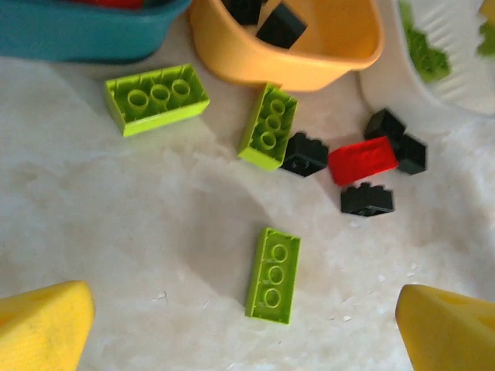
> Is the orange plastic tray @ (341, 42) closer to the image's right edge than to its left edge?
yes
> To turn away from the red lego @ (356, 161), should the wrist camera pan left or right?
left
> Cutting a strip off one side of this photo to lose the small green brick @ (271, 294) but keep the red lego @ (356, 161), which side should I cut, left or right?
left
